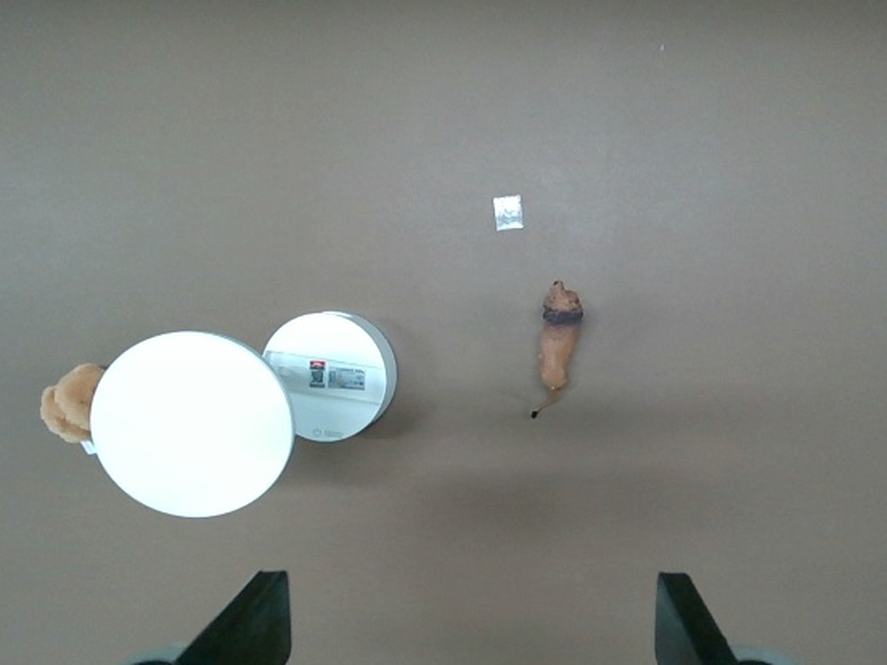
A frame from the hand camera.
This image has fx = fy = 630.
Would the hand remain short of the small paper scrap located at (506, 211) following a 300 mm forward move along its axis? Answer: Yes.
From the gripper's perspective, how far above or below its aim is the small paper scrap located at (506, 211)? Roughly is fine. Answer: Looking through the wrist camera, the vertical separation between the gripper's forward line and the small paper scrap located at (506, 211) is 153 mm up.
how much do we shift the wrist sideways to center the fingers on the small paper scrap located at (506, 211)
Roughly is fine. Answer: Seen from the wrist camera, the small paper scrap located at (506, 211) is offset from the fingertips by 3 mm to the right.
